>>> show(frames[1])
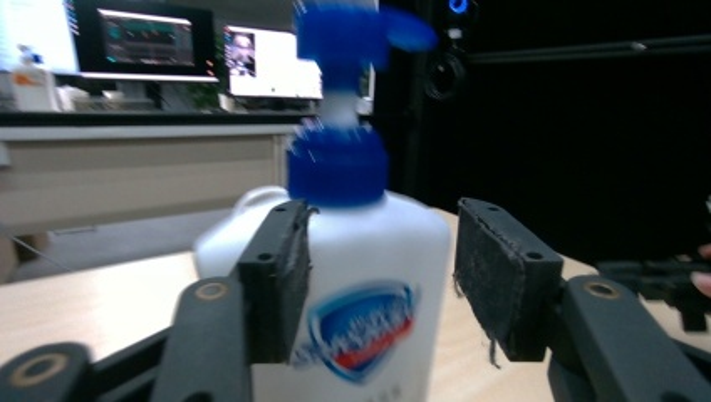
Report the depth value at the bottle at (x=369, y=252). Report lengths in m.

0.13 m.

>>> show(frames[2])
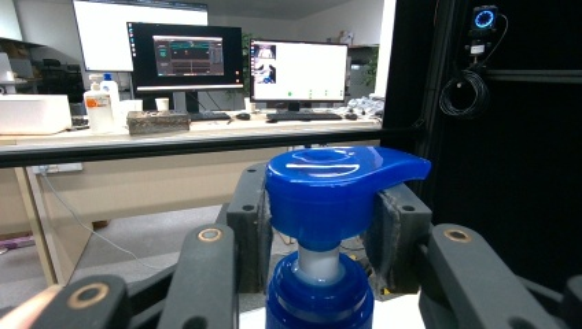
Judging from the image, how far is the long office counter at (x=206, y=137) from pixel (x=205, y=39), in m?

0.91 m.

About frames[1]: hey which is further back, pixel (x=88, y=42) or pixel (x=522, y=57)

Pixel (x=88, y=42).

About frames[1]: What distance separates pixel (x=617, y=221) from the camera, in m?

1.09 m.

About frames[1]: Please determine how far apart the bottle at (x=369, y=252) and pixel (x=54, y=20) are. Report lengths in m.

2.16 m.

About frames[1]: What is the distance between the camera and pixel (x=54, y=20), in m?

1.61 m.

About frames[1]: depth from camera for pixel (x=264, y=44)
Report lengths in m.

1.85 m.

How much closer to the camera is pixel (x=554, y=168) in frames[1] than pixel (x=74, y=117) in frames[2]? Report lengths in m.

0.29 m.

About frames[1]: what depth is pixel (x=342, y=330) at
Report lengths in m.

0.13 m.

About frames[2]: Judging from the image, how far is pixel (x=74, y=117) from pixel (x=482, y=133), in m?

1.87 m.

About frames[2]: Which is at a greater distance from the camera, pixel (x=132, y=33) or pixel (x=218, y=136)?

Pixel (x=132, y=33).

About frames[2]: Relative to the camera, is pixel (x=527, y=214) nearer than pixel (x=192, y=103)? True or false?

True.

